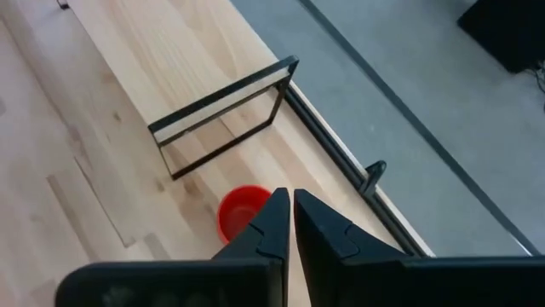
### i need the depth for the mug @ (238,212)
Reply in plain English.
Close to 16.4 inches.

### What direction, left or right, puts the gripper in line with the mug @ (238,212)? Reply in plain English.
Easy: left.

